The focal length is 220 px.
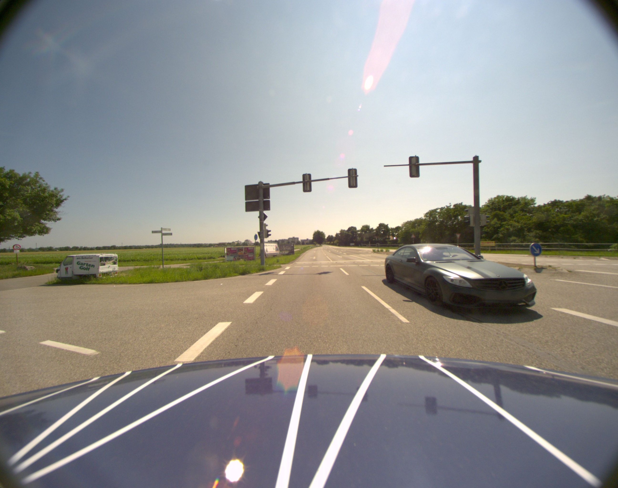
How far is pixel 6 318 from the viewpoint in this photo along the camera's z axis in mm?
5771

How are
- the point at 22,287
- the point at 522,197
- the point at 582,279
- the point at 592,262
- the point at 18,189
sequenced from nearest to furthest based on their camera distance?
the point at 582,279, the point at 22,287, the point at 592,262, the point at 18,189, the point at 522,197

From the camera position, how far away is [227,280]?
11.2 meters

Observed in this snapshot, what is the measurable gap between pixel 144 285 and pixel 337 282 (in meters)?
9.24

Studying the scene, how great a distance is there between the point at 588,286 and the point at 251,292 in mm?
11055

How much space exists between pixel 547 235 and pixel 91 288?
245 ft

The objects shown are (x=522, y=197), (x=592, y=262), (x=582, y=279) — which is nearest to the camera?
(x=582, y=279)

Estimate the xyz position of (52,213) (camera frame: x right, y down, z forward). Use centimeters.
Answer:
(-2926, -373, 2464)

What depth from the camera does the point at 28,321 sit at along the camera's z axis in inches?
215

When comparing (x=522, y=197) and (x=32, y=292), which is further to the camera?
(x=522, y=197)

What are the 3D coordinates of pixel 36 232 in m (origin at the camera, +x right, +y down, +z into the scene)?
(-29.95, -1.50, 23.75)

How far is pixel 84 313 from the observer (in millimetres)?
6041

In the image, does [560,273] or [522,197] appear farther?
[522,197]

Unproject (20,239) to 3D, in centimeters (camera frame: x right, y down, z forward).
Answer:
(-3323, -83, 2487)

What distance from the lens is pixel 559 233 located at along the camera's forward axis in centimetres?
4740

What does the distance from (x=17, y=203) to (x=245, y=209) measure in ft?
85.1

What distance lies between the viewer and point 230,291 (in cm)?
842

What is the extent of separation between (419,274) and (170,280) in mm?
11214

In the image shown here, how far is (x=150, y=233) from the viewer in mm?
16745

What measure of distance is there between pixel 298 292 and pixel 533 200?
3411 inches

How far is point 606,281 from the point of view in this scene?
24.9 feet

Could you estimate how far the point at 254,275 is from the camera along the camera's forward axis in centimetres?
1273
